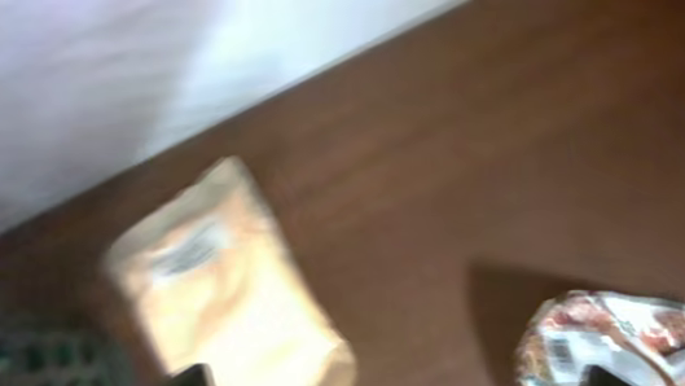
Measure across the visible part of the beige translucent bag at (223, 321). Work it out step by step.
Real span ~ 13.3 cm
Endpoints: (160, 359), (299, 277)
Span in pixels = sqrt((299 - 160)**2 + (359 - 277)**2) = 161 px
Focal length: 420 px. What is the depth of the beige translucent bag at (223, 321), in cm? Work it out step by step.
Distance from the camera = focal length * real span / span in pixels = 420 * 13.3 / 161 = 34.7 cm
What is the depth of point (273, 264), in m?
0.344
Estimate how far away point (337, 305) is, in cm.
34.8
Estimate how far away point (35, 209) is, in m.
0.387
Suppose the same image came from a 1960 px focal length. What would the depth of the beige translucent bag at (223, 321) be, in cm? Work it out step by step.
Distance from the camera = focal length * real span / span in pixels = 1960 * 13.3 / 161 = 161.9 cm
